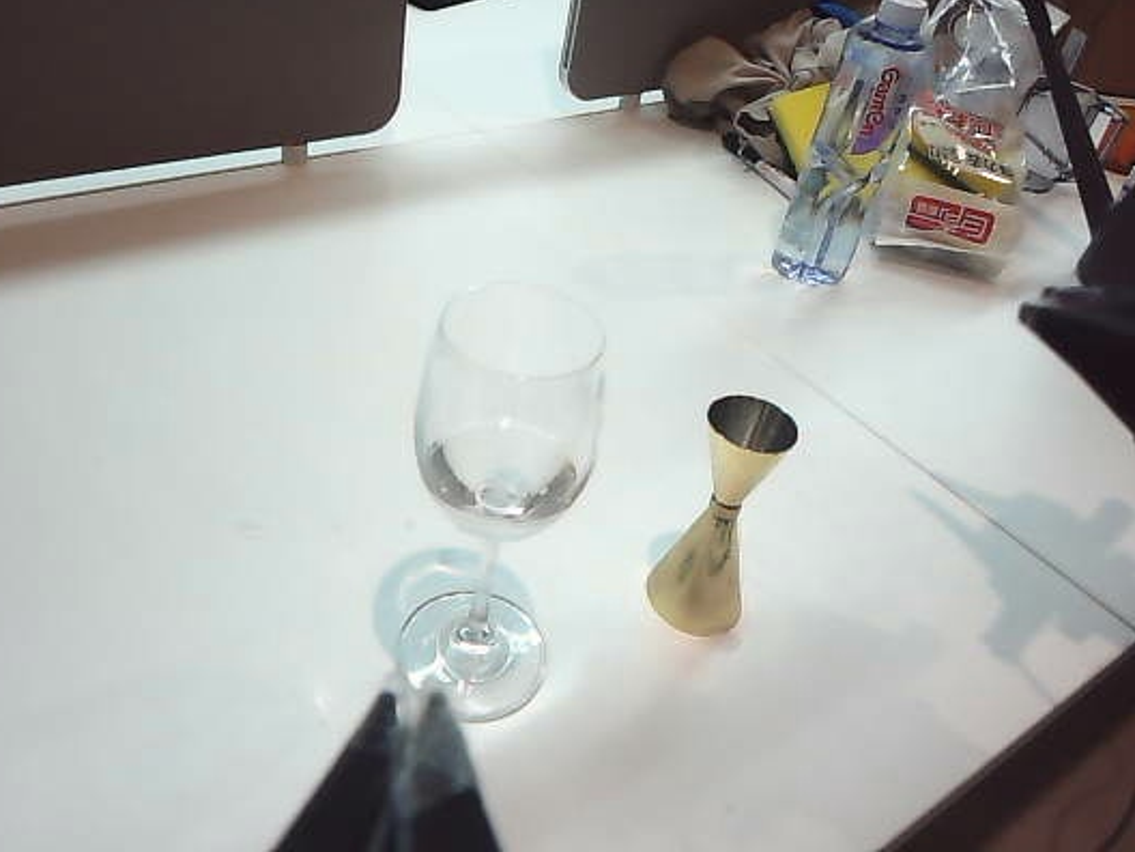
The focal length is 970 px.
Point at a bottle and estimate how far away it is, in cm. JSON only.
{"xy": [880, 76], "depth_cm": 72.3}
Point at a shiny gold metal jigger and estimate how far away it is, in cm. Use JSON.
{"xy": [693, 584], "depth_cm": 51.6}
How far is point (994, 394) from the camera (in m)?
0.736
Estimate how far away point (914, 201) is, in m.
0.864
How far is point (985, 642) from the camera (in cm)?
54.1
